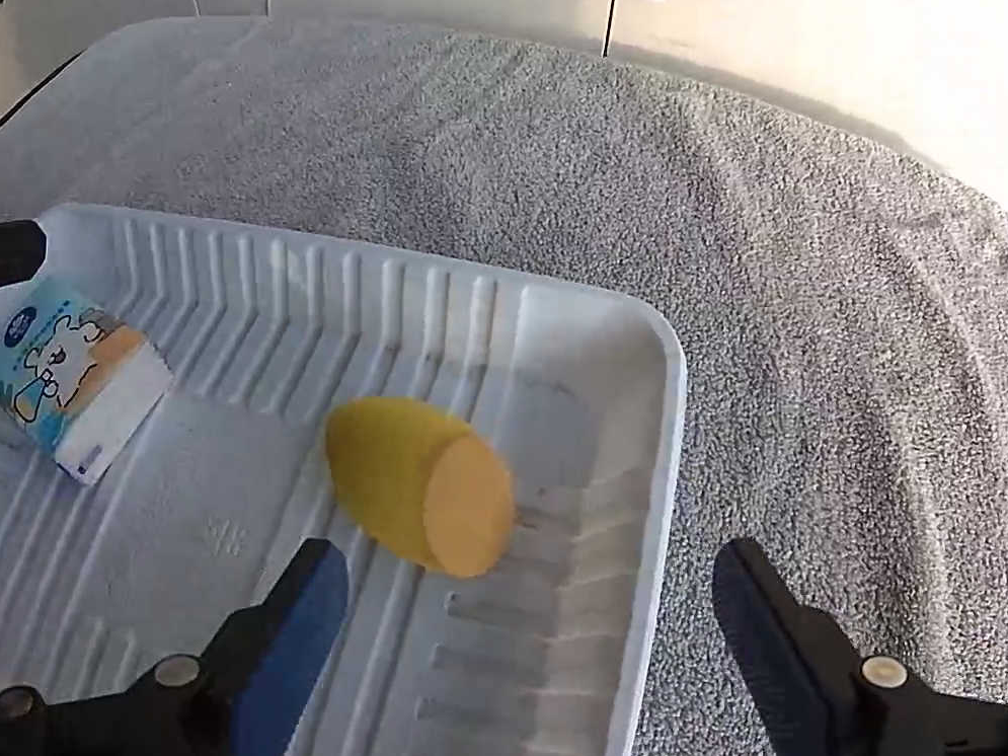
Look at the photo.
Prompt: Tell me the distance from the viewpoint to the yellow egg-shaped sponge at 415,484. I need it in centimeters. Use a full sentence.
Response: The camera is separated from the yellow egg-shaped sponge at 415,484 by 14.4 cm.

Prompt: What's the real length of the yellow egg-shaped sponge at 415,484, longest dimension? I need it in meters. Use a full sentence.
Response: Judging from the image, the yellow egg-shaped sponge at 415,484 is about 0.059 m long.

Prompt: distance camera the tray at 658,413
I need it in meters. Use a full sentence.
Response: The tray at 658,413 has a depth from the camera of 0.167 m.

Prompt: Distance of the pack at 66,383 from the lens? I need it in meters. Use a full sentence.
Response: From the lens, the pack at 66,383 is about 0.162 m away.

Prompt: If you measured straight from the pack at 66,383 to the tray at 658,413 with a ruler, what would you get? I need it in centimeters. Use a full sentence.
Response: From the pack at 66,383 to the tray at 658,413 it is 18.7 cm.

